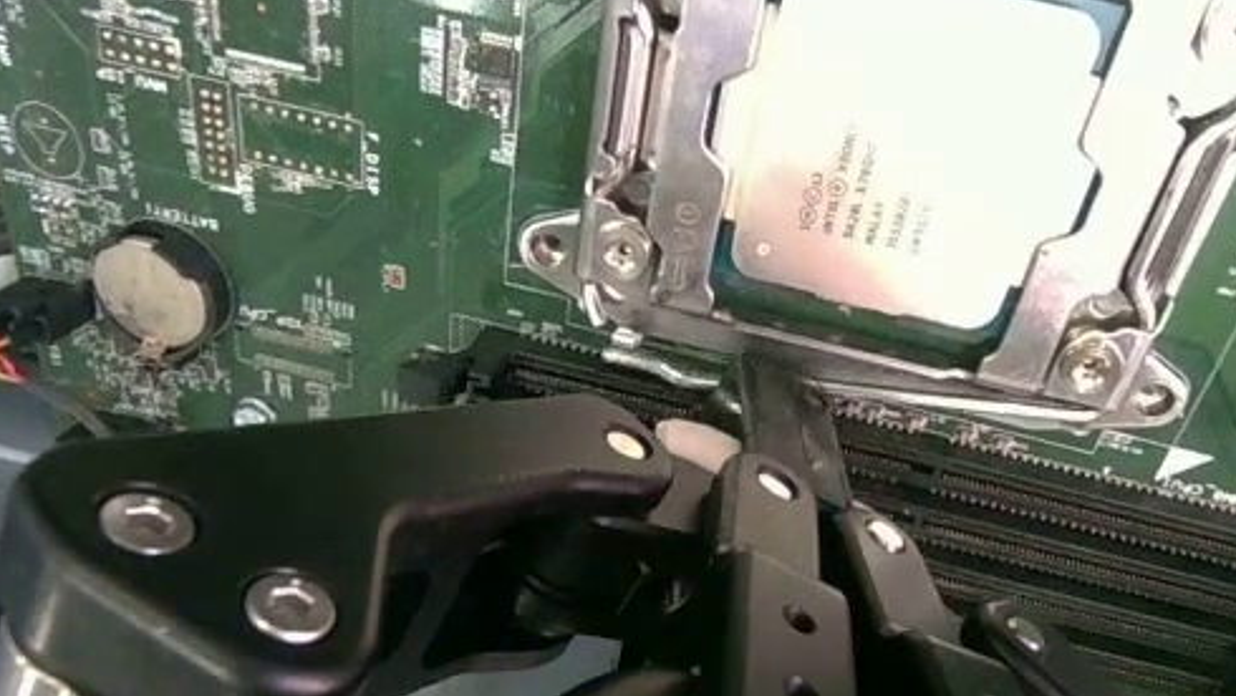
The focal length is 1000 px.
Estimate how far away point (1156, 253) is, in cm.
13.4
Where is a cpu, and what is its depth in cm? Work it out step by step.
Location: (916, 134)
Edges: (735, 99), (1087, 188)
Size in the image = √((1087 − 735)² + (188 − 99)²) = 363 px
True size ≈ 4.8 cm
Distance = focal length × true size / size in the image = 1000 × 4.8 / 363 = 13.2 cm
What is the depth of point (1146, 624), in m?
0.17
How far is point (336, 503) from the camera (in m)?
0.08
